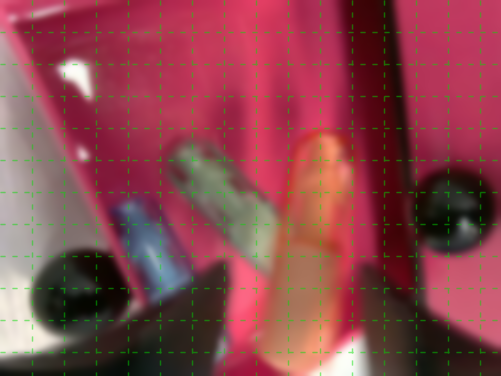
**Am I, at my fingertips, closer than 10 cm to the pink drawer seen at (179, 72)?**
yes

